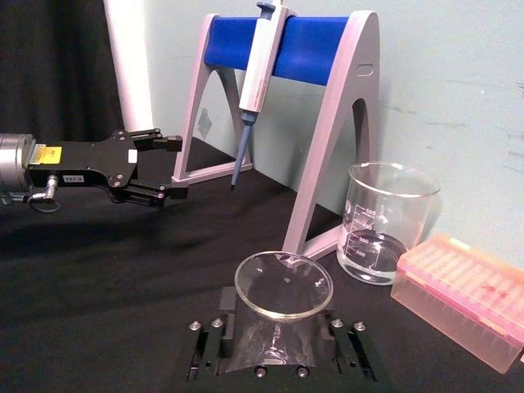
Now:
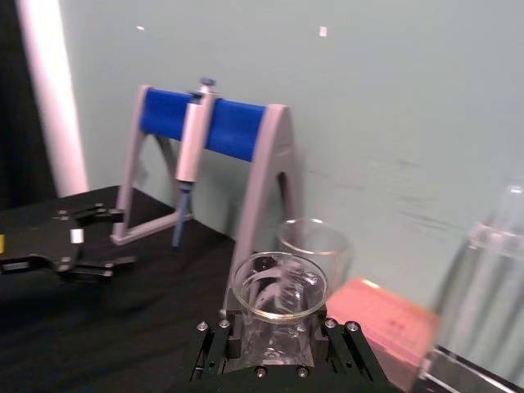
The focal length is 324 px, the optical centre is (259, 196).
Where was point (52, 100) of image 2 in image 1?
[125, 50]
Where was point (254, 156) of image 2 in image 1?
[329, 78]
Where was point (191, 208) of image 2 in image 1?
[252, 156]
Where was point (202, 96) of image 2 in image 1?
[273, 9]
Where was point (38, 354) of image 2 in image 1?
[93, 273]
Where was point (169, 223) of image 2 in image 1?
[229, 170]
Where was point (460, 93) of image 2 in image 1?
out of view
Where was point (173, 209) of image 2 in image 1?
[234, 158]
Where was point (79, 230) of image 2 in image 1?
[135, 150]
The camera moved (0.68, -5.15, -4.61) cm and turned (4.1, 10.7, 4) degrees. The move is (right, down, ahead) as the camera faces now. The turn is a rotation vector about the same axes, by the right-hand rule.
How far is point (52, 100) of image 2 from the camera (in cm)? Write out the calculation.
Match in image 1: (125, 50)
Lens distortion: small
Corrected for the turn = (125, 50) rotated by (-4.1, -10.7, -4) degrees = (42, 76)
Shift in y = 76 − 100 = -24 px
Pixels from centre = 76 − 196 = -120 px
Depth = (focal length × move down − pixels from centre × move ahead) / shift = (324 × (-5.15) − (-120) × (-4.61)) / (-24) = (-1668.6 − 553.2) / (-24) = -2221.8 / (-24) = 92.6 cm
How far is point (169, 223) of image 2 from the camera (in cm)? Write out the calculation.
Match in image 1: (229, 170)
Lens distortion: small
Corrected for the turn = (229, 170) rotated by (-4.1, -10.7, -4) degrees = (165, 197)
Shift in y = 197 − 223 = -26 px
Pixels from centre = 197 − 196 = 1 px
Depth = (focal length × move down − pixels from centre × move ahead) / shift = (324 × (-5.15) − 1 × (-4.61)) / (-26) = (-1668.6 − (-4.61)) / (-26) = -1663.99 / (-26) = 64.0 cm
